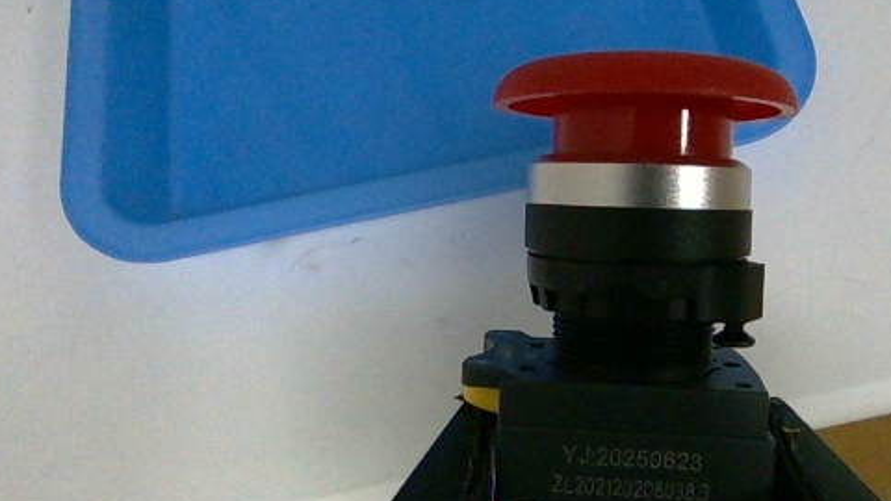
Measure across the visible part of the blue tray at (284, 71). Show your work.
Physical span ~ 26.4 cm
Opposite edges: (73, 22), (802, 22)
Span in pixels = 802 - 73 = 729 px
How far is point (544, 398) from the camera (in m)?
0.083
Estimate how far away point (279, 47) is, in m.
0.304
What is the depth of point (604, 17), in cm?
30.2
